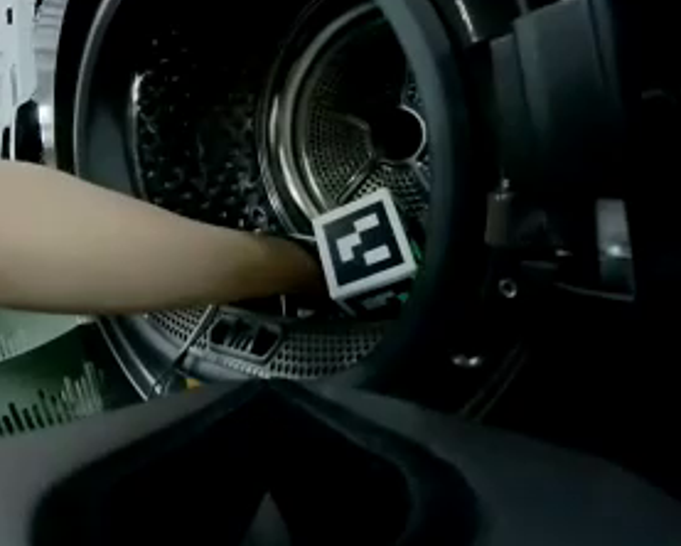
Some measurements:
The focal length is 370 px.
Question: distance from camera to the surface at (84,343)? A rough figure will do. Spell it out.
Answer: Forty-three centimetres

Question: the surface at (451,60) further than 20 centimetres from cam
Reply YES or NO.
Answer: NO

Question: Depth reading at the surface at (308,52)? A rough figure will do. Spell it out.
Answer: Sixty-two centimetres

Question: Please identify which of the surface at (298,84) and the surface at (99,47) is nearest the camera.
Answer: The surface at (99,47)

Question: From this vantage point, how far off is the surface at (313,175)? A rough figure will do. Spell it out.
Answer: Seventy-two centimetres

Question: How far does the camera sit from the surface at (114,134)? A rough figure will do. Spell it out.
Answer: Thirty-five centimetres

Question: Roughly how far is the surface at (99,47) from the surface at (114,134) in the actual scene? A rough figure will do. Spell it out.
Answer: Eleven centimetres

